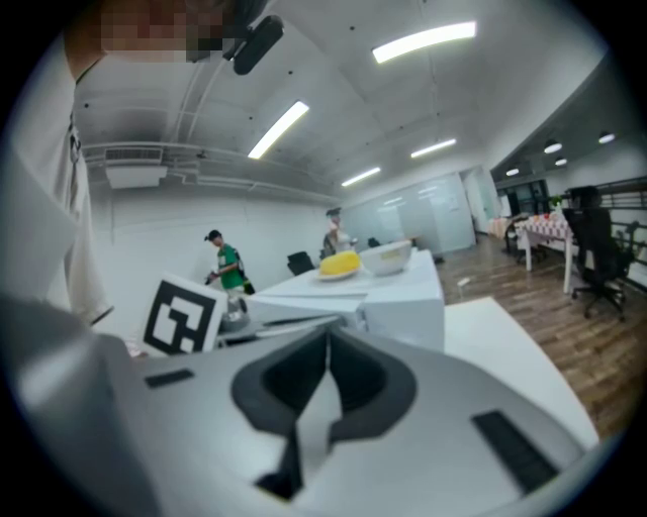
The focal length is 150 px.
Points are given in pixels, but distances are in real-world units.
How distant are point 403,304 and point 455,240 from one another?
17.512 ft

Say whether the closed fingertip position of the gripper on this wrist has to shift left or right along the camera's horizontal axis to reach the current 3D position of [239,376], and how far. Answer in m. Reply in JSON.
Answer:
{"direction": "left", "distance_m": 0.027}

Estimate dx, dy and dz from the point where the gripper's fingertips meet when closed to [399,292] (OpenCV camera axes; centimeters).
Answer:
(10.0, -0.4, 7.7)

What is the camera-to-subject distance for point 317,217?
5.233 metres

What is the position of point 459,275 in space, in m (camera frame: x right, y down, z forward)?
(2.510, 0.395, 2.361)

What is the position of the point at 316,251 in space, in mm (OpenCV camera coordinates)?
(-338, -83, 4865)

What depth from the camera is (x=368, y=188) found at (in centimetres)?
523.0

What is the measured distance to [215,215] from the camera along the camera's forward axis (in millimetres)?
2668

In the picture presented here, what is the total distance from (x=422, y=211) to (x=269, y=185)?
14.719ft

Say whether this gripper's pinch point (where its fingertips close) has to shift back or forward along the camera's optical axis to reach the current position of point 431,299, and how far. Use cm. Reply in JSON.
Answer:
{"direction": "forward", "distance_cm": 3.5}

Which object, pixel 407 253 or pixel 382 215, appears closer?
pixel 407 253

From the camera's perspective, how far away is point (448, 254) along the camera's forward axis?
3.798m

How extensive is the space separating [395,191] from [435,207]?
139.1 cm

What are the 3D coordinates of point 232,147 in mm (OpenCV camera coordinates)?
(-2055, -2299, 2572)

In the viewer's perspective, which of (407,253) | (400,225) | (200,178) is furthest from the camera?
(400,225)

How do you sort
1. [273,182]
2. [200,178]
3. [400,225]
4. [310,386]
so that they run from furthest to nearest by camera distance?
[400,225], [273,182], [200,178], [310,386]

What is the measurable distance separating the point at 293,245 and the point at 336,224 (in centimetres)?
239.6

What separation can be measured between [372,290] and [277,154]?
439.7 cm

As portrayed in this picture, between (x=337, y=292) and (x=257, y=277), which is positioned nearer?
(x=337, y=292)

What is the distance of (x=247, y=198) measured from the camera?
3.282m

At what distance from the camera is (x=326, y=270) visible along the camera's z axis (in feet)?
1.258

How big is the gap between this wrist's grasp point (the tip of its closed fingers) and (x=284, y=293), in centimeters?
25.6

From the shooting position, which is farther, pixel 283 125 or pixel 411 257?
pixel 283 125

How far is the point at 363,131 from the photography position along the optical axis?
328.4cm

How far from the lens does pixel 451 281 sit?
2.283 meters

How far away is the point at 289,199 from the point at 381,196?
123.16 inches

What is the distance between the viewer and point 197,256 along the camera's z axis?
2309 mm
